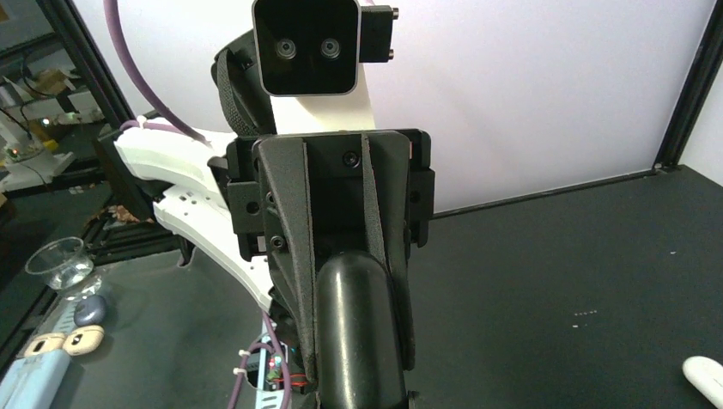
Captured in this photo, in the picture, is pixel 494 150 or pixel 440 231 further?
pixel 494 150

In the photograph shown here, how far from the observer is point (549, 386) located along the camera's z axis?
0.445 metres

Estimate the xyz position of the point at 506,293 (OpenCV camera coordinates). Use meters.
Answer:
(0.218, 0.134, 0.561)

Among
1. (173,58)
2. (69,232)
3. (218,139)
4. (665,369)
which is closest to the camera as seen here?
(218,139)

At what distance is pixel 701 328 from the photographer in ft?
1.564

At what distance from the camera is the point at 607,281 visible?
21.78 inches

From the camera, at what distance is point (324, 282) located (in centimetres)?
11.6

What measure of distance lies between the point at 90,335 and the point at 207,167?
0.433 meters

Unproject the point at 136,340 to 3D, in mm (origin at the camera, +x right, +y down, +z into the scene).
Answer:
(-359, 217, 581)

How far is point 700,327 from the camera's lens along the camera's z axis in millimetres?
478

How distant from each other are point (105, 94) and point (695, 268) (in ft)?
3.012

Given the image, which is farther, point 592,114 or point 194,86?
point 592,114

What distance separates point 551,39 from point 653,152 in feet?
1.281

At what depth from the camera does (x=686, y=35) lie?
0.656m

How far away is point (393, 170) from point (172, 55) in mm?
544

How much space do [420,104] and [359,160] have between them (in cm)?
52.6

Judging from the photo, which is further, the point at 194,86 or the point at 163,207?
the point at 194,86

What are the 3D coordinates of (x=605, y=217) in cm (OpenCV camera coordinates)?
(43.3, 2.4, 65.9)

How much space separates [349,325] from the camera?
105 millimetres

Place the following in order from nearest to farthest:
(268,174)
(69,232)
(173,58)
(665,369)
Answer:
1. (268,174)
2. (665,369)
3. (173,58)
4. (69,232)

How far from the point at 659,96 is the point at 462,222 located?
456 mm

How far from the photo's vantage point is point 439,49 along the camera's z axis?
24.00 inches

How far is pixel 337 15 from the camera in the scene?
144mm
